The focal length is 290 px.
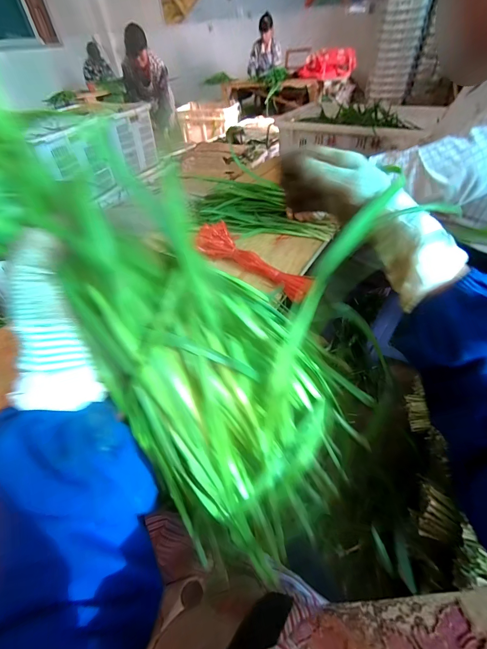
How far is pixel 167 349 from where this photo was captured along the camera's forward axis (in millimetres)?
213

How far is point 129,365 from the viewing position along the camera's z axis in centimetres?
20.9

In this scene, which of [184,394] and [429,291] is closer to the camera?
[184,394]

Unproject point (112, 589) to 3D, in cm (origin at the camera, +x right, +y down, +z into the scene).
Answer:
(-9.5, 19.2, 20.8)

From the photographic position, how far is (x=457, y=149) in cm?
51.2

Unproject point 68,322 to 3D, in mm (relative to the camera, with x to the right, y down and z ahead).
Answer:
(-130, -2, 212)

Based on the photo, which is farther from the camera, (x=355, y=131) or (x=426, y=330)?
(x=355, y=131)

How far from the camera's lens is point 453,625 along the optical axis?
0.174 m

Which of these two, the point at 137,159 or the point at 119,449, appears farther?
the point at 137,159

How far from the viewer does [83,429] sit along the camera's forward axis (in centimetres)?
20.7

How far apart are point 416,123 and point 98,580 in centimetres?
182.5

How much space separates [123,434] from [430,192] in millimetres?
647

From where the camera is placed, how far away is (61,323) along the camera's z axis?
0.691ft

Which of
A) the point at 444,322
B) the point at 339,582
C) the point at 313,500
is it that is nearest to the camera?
the point at 444,322

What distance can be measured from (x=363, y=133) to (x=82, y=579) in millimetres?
1362

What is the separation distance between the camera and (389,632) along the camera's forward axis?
0.193 metres

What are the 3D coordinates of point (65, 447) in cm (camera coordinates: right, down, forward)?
(-12.2, 8.5, 19.6)

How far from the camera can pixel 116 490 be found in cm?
21.8

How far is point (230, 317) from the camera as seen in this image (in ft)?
0.786

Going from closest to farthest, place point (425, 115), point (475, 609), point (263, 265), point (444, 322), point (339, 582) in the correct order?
point (475, 609) < point (444, 322) < point (263, 265) < point (339, 582) < point (425, 115)

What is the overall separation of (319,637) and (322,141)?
142.0 centimetres

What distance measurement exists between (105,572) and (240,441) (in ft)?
0.433

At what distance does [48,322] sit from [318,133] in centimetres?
132.9
